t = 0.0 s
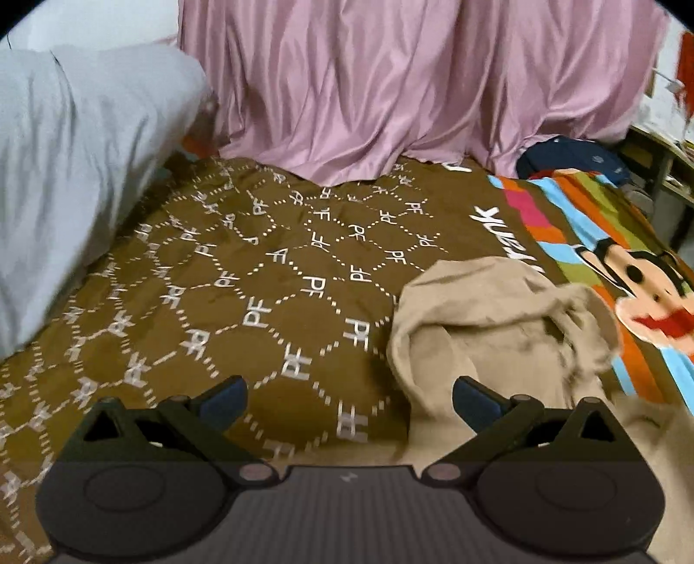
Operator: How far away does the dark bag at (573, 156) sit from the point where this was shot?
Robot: 80.6 centimeters.
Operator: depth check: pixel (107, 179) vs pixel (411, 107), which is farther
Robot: Pixel (411, 107).
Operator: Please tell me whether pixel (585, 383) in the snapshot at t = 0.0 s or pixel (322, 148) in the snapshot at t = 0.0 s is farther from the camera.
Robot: Pixel (322, 148) in the snapshot at t = 0.0 s.
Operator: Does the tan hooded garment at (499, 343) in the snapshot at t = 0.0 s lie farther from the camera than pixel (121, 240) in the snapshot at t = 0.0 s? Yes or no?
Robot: No.
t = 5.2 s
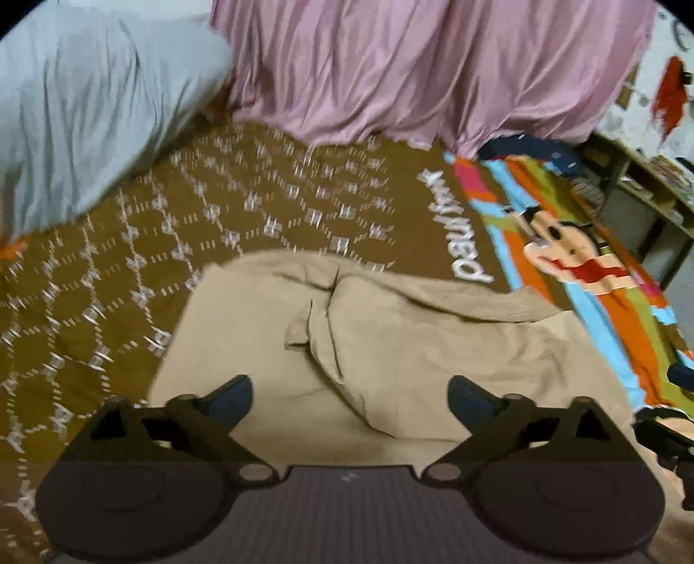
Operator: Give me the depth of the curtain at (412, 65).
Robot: 81.4 centimeters.
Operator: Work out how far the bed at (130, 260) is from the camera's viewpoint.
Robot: 36.2 centimeters.
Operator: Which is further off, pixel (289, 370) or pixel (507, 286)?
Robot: Pixel (507, 286).
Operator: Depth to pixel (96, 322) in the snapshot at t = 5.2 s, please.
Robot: 28.6 centimeters.
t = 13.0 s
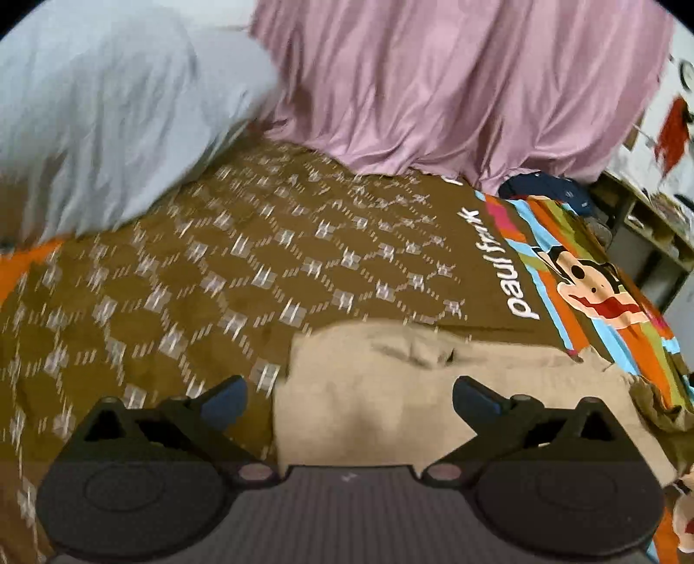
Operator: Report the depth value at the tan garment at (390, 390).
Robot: 31.4 centimeters.
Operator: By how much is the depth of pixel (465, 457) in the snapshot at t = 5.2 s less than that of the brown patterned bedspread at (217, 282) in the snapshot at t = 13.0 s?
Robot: 30.8 centimeters.
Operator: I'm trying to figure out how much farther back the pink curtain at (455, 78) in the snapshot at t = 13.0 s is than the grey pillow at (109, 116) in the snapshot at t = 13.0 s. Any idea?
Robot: 52.3 centimeters.
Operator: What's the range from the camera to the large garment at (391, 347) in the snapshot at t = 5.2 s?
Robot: 29.4 centimeters.
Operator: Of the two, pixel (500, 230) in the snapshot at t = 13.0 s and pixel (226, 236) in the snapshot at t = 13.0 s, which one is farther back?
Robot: Pixel (500, 230) in the snapshot at t = 13.0 s.
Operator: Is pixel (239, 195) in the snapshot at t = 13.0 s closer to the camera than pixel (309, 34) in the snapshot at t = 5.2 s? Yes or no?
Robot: Yes.
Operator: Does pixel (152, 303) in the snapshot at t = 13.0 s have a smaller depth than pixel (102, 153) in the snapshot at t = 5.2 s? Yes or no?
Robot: Yes.
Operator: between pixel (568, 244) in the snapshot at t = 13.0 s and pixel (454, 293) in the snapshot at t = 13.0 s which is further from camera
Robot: Pixel (568, 244) in the snapshot at t = 13.0 s.
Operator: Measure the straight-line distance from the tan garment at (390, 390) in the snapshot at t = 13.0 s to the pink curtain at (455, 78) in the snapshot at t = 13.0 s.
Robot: 103.0 centimeters.
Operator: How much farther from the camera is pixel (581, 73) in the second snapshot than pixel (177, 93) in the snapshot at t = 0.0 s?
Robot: 42.9 centimeters.
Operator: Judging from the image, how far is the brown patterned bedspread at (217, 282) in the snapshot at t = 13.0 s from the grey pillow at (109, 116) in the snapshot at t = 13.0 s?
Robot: 32.2 centimeters.
